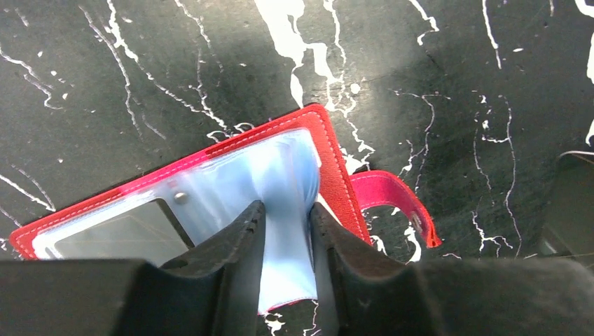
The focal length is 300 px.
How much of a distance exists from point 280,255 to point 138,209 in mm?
73

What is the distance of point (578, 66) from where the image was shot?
5.82 inches

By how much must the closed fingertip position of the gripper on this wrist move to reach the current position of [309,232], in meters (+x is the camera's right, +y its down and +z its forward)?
(0.012, 0.013, 0.002)

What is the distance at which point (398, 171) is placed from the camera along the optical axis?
158 millimetres

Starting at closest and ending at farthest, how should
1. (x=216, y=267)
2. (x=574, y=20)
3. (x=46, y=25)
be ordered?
(x=216, y=267), (x=46, y=25), (x=574, y=20)

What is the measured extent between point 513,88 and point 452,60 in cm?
3.8

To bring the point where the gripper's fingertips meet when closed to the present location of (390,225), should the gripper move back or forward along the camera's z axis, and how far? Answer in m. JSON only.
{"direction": "forward", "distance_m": 0.021}

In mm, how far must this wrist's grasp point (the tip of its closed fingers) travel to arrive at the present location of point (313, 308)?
80

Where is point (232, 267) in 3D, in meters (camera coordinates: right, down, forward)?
(-0.014, 0.022, 0.069)

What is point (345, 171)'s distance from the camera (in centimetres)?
15.0

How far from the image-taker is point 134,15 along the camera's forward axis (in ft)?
0.38

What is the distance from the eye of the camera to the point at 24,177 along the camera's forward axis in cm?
13.4

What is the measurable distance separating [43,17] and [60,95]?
1.13 inches

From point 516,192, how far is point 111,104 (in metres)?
0.21

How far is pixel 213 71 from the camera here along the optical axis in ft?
0.42

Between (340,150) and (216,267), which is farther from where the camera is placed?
(340,150)

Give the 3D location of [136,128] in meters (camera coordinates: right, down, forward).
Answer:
(-0.068, -0.019, 0.132)

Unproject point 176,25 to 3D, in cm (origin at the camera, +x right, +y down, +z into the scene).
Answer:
(-4.5, -5.8, 11.9)

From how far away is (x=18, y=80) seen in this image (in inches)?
4.70

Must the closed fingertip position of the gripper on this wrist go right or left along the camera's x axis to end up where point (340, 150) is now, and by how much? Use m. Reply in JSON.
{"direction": "right", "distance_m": 0.026}

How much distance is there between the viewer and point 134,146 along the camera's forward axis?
13.5cm

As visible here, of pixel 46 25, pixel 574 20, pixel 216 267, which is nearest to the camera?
pixel 216 267

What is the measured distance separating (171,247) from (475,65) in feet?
0.56

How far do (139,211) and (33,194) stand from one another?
0.05 metres

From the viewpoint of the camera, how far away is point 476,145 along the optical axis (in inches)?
6.21

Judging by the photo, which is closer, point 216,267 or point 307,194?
point 216,267
